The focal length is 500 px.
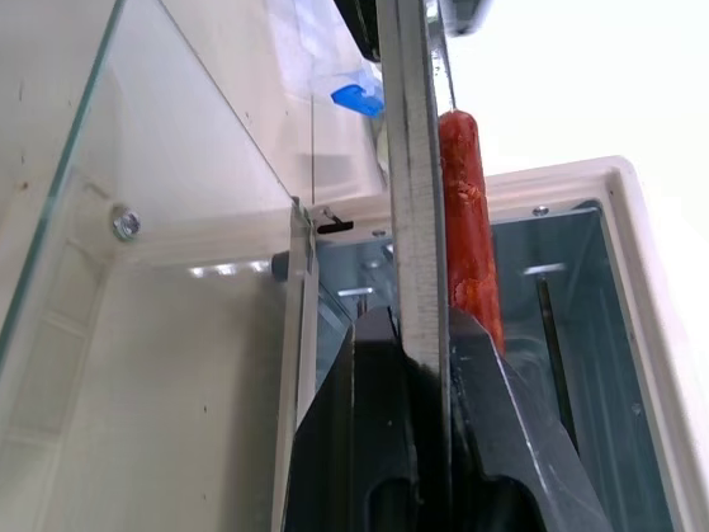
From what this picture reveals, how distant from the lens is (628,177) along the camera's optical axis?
240 millimetres

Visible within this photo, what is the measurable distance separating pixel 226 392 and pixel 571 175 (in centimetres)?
21.9

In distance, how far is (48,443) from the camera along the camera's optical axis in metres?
0.155

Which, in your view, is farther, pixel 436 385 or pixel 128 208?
pixel 128 208

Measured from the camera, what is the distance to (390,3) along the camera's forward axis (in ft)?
0.244

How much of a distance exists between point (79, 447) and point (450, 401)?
153mm

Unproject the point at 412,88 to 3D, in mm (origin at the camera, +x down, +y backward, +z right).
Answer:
(-25, -72, 8)

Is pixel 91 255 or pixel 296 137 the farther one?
pixel 296 137

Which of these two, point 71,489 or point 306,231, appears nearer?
point 71,489

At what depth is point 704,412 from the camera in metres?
0.193

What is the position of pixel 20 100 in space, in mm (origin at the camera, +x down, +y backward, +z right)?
(-55, -164, -110)

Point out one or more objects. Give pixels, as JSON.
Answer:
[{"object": "glass door", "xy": [141, 305]}]

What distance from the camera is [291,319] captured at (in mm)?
256

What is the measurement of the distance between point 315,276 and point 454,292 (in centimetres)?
17.2

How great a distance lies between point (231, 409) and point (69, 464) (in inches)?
4.64

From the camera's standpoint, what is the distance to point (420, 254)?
0.068 m

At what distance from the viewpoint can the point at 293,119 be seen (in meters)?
0.450

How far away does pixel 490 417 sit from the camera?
60mm
